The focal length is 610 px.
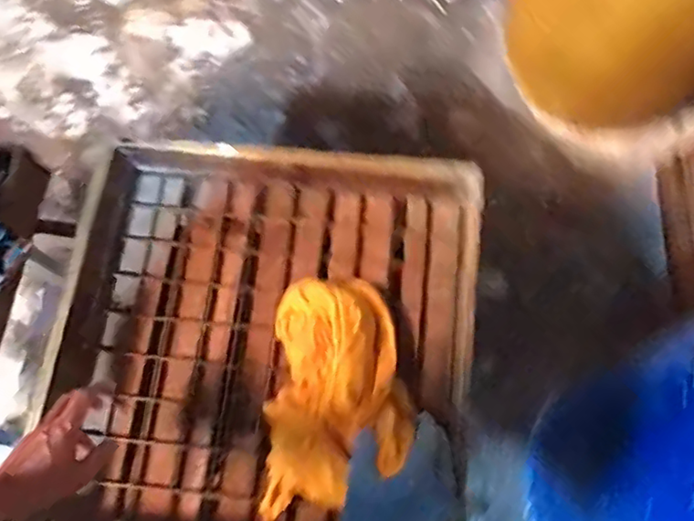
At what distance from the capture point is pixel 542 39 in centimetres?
157.6

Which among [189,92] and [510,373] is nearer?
[510,373]

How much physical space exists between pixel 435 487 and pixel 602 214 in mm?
1289

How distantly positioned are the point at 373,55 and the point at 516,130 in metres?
0.465

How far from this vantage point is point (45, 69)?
5.830 feet

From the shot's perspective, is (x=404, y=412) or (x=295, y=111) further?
(x=295, y=111)

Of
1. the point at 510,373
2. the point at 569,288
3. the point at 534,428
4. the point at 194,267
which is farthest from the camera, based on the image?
the point at 569,288

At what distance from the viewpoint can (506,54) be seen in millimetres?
1696

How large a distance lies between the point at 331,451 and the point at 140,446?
0.268 metres

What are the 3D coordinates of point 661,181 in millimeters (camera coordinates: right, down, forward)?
(830, -208, 1579)

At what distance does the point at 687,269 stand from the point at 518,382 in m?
0.493

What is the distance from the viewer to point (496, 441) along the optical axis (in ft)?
4.699

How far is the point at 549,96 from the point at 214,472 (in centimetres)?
134.5

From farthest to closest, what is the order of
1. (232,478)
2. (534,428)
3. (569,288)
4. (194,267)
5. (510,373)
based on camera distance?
(569,288)
(510,373)
(534,428)
(194,267)
(232,478)

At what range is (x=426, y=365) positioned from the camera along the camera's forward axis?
2.820 ft

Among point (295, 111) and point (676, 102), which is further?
point (295, 111)

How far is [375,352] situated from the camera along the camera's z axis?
2.680 feet

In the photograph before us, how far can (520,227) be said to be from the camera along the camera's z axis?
71.34 inches

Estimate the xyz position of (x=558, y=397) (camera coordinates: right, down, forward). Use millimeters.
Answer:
(481, 311, 1367)

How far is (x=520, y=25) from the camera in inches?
60.26

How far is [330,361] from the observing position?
814 millimetres

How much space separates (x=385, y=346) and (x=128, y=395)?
36.8 cm

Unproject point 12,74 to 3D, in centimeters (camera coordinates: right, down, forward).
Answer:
(-98.3, -54.6, 182.1)
